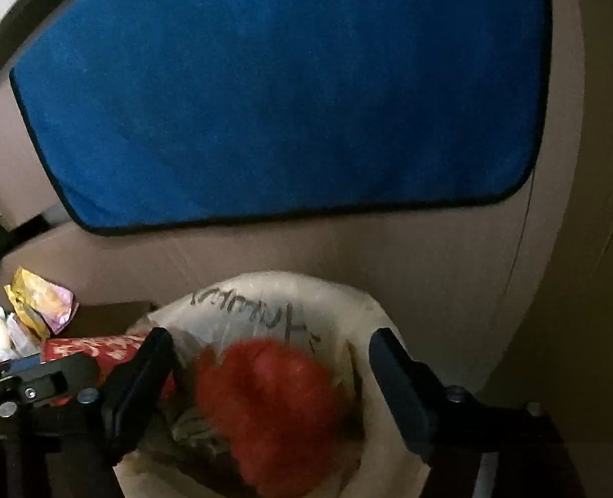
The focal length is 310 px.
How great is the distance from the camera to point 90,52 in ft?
0.41

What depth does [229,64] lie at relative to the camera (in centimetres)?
13.9

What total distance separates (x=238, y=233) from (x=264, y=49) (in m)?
0.14

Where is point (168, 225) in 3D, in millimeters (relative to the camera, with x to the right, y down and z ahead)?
(-104, -18, 218)

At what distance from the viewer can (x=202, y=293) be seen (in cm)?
25.0

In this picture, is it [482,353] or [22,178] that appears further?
[482,353]

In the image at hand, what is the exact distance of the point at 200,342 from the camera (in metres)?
0.21

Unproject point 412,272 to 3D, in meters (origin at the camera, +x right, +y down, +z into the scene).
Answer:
(0.090, 0.020, 0.251)

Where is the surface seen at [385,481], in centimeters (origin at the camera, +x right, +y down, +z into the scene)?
(4.3, 11.4, 11.7)

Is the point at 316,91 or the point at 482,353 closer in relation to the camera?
the point at 316,91

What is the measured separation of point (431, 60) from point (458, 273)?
0.595 feet

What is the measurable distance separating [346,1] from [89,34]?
0.487 feet

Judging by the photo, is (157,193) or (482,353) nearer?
(157,193)

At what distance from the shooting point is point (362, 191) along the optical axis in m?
0.19

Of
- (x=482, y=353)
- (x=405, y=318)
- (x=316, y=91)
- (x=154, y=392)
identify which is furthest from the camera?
(x=482, y=353)

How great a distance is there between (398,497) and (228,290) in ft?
0.64

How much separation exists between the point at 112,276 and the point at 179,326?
11.9cm

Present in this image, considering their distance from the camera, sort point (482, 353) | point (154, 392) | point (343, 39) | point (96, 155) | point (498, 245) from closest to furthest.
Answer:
point (154, 392) → point (343, 39) → point (96, 155) → point (498, 245) → point (482, 353)

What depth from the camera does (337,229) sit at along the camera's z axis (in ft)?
0.73

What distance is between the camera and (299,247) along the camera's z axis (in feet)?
0.78

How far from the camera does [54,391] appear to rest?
8.9 centimetres

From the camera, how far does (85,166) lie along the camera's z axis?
177mm

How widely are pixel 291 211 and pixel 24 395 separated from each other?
18.9cm
